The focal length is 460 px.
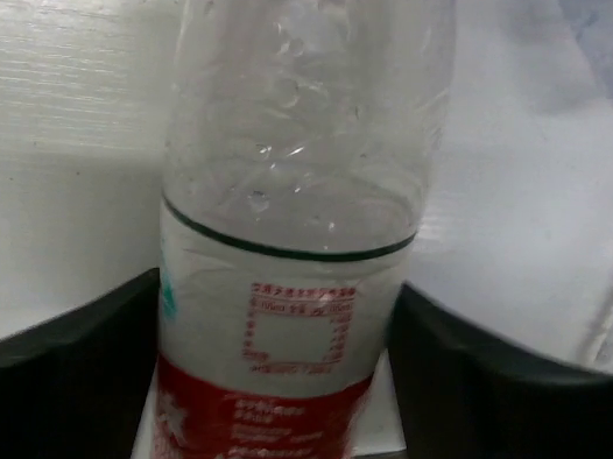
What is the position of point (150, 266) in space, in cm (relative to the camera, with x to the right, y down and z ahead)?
(-5.1, 1.2, 14.7)

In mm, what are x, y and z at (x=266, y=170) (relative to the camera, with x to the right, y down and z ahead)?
(-9, -13, 103)

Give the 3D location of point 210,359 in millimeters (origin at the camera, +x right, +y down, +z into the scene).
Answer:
(-23, 30, 107)

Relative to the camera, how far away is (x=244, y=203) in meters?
0.102

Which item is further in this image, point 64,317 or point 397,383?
point 397,383

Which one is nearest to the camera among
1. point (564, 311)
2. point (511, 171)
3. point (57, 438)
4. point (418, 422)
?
point (57, 438)

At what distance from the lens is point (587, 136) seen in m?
0.169

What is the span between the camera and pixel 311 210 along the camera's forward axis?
103 mm

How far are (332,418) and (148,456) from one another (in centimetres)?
10.2

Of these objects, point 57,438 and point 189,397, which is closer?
point 57,438

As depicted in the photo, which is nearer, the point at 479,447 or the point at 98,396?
the point at 479,447

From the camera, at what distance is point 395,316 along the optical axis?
0.403 ft

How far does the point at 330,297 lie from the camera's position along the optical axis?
104 millimetres

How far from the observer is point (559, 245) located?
0.186 m

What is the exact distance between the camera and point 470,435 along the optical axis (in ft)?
0.242

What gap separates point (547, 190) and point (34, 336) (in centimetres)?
17.2

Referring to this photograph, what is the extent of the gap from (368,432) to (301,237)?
0.449 feet

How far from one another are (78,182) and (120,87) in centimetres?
3.1

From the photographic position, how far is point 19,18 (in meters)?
0.112

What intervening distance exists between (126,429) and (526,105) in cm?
15.8

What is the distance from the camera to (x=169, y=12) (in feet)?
0.395

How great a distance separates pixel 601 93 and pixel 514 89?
0.117 feet

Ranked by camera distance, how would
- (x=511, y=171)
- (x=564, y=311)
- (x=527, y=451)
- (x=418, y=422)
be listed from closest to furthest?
(x=527, y=451), (x=418, y=422), (x=511, y=171), (x=564, y=311)
